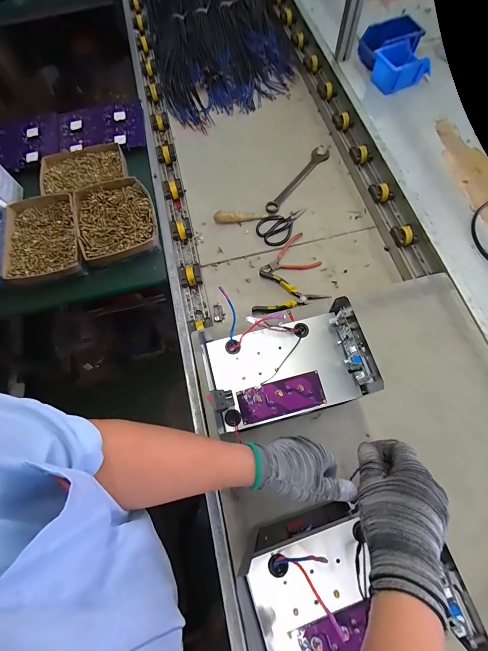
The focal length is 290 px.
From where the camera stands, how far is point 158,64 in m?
1.146

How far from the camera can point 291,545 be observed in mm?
385

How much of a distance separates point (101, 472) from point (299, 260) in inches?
25.65

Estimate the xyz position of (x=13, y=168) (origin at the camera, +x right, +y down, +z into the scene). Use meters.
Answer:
(-0.650, -0.442, 0.825)

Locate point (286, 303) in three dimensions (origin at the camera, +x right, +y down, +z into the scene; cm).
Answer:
(10.6, -5.4, 72.5)

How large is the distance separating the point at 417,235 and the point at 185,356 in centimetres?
65.0

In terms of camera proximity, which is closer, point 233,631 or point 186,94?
point 233,631

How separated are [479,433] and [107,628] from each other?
2.064ft

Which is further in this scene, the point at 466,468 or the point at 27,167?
the point at 27,167

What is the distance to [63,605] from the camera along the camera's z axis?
0.199m

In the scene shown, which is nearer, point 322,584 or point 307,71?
point 322,584

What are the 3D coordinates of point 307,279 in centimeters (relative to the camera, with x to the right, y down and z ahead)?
(17.1, -12.4, 78.2)

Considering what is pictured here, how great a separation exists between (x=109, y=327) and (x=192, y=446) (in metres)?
1.097

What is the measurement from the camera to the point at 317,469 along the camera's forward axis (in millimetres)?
385

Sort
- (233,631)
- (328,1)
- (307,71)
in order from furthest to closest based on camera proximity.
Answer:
(328,1) → (307,71) → (233,631)

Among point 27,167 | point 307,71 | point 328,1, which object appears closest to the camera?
point 27,167

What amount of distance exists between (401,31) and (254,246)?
2.785ft

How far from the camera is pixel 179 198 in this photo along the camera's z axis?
832 mm

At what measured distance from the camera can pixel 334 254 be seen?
0.794m

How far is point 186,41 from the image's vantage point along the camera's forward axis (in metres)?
1.211

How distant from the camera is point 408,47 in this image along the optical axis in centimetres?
93.1

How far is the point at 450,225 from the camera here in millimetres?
730

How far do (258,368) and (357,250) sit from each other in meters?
0.509
